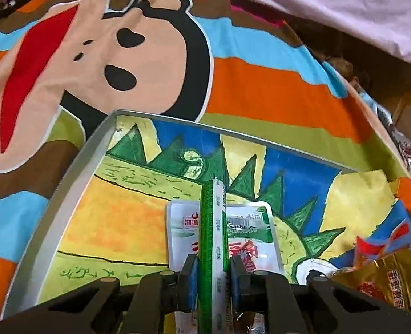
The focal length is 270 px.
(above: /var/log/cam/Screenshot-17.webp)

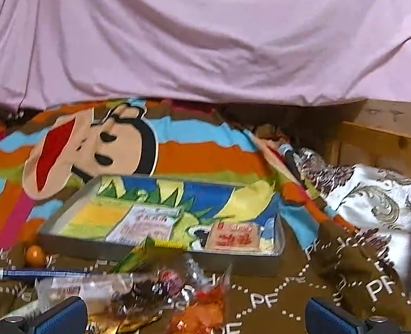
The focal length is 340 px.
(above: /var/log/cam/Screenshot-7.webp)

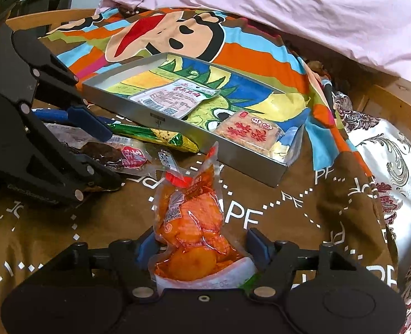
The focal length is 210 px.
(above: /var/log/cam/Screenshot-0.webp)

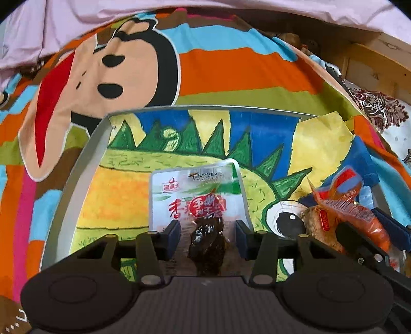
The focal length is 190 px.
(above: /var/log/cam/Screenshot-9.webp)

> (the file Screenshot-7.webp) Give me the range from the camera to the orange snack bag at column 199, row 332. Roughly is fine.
Roughly 28 centimeters
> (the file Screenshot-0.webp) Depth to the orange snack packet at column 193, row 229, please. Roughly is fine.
Roughly 12 centimeters
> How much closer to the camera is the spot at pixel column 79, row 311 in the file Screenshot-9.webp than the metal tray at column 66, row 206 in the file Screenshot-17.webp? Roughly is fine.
17 centimeters
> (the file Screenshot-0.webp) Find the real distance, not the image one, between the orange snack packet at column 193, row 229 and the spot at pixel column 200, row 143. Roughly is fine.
Roughly 13 centimeters
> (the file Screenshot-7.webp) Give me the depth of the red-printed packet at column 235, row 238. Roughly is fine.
Roughly 46 centimeters
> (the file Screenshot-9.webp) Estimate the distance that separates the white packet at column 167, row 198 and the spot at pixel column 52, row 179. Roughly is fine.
Roughly 16 centimeters
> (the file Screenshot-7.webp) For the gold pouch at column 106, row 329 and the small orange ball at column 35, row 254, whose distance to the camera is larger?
The small orange ball
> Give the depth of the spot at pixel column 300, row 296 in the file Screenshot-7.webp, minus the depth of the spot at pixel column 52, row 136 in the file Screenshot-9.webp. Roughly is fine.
14 centimeters
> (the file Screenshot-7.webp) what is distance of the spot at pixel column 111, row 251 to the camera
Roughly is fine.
Roughly 43 centimeters
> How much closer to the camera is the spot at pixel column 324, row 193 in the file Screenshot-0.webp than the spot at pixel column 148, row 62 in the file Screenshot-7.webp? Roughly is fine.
69 centimeters
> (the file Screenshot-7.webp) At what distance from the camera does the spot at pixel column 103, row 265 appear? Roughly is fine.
Roughly 43 centimeters
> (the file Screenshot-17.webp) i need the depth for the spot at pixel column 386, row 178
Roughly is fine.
Roughly 30 centimeters
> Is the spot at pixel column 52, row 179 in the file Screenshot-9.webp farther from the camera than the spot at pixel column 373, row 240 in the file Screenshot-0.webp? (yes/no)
Yes
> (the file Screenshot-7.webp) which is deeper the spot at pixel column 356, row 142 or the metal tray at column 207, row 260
The spot at pixel column 356, row 142
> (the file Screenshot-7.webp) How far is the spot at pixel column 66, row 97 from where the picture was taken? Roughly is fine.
Roughly 92 centimeters
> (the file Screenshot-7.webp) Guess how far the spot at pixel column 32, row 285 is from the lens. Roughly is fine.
Roughly 35 centimeters
